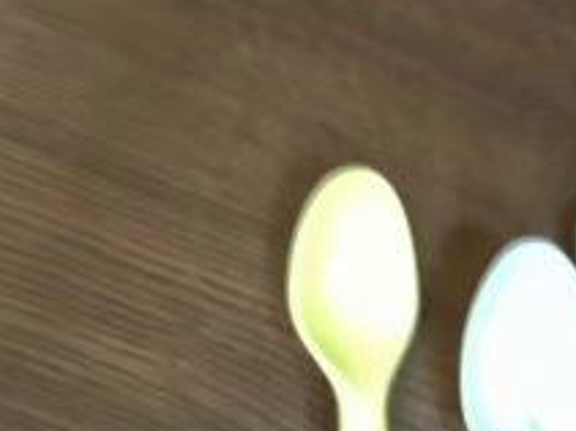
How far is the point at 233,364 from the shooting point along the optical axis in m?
0.227

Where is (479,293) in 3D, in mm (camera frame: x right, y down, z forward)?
(47, 20, 233)

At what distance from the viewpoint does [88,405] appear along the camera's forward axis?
218 millimetres

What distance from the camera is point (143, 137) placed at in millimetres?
225

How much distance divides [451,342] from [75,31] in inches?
4.99

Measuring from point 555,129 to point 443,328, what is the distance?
61 millimetres

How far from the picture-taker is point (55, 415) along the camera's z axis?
0.216 metres

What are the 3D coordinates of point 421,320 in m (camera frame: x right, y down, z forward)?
(0.034, 0.028, 0.239)

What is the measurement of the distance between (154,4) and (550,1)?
0.105m

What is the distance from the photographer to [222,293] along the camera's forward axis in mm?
228

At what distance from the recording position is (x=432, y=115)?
24.3 centimetres

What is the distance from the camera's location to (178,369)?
0.224m

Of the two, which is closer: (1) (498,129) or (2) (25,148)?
(2) (25,148)

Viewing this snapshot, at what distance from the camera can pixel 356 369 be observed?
8.78 inches

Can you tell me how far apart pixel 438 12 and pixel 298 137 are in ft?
0.163

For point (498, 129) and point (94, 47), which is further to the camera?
point (498, 129)

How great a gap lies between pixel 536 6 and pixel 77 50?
0.399 feet

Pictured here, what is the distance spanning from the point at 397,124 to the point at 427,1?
0.109 feet

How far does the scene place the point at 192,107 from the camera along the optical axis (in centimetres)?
22.9

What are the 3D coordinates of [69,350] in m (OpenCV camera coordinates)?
(-0.056, 0.034, 0.218)
